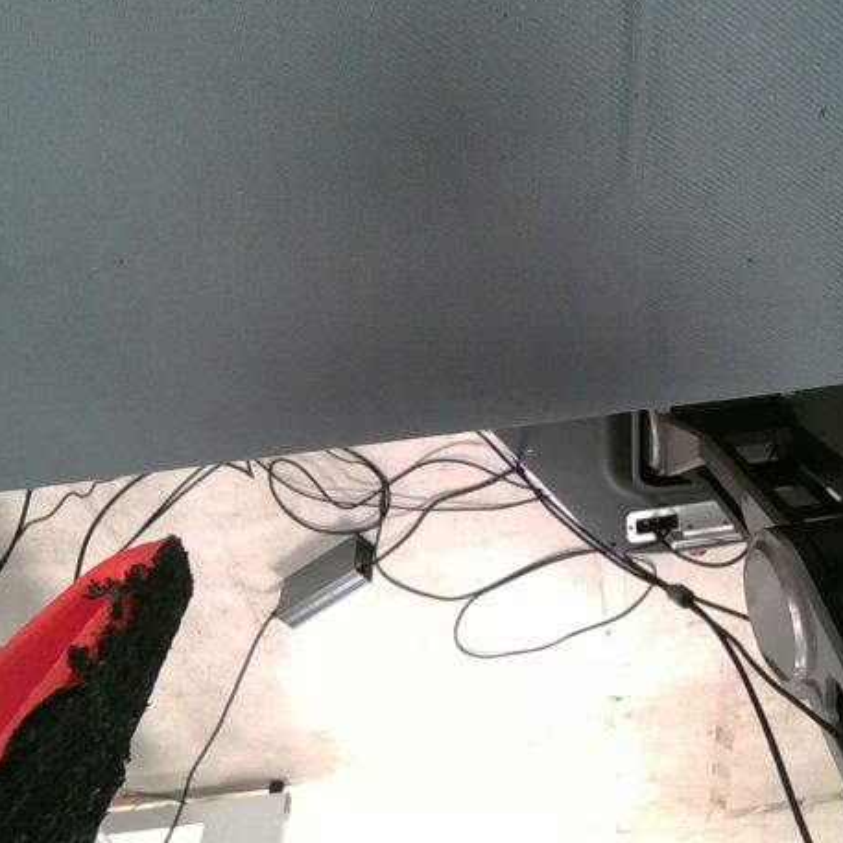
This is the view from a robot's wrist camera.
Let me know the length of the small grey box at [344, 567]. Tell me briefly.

It measures roughly 0.22 m.

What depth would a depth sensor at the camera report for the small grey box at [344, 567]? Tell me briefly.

Approximately 1.35 m.

